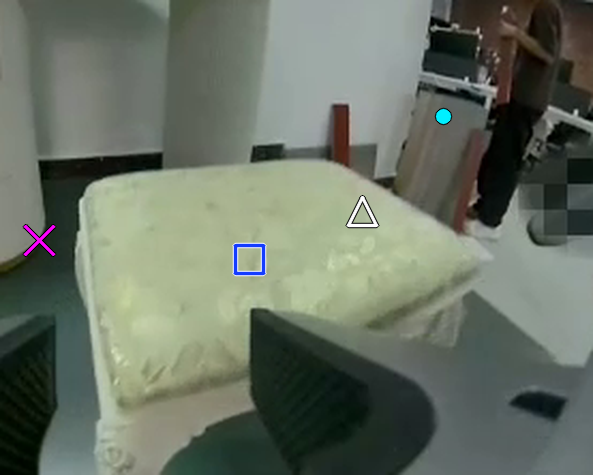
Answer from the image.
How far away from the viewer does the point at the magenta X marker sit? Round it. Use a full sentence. The depth at the point at the magenta X marker is 69 cm.
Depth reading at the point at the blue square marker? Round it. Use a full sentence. Relative to the camera, the point at the blue square marker sits at a depth of 25 cm.
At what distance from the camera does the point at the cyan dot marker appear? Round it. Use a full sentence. Relative to the camera, the point at the cyan dot marker sits at a depth of 177 cm.
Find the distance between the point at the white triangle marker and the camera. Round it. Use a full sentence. Looking through the camera, the point at the white triangle marker is about 35 cm away.
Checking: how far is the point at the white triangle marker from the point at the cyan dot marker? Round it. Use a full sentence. The distance from the point at the white triangle marker to the point at the cyan dot marker is 172 cm.
